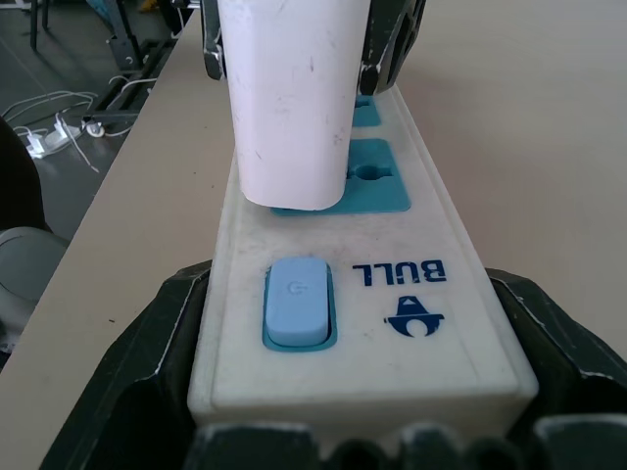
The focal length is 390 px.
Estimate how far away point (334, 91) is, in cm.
6.7
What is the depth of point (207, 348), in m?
0.07
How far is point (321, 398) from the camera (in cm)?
6.1
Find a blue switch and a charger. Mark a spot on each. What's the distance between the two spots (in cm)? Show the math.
Blue switch: at (297, 299), depth ≈ 6.7 cm
Charger: at (294, 97), depth ≈ 6.6 cm
Gap in the image plane ≈ 3.5 cm
Depth gap = 6.7 − 6.6 = 0.1 cm
Total distance = √(gap in the image plane² + depth gap²) = √(3.5² + 0.1²) = 3.5 cm
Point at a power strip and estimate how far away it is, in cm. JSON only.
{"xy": [392, 332], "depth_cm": 6.8}
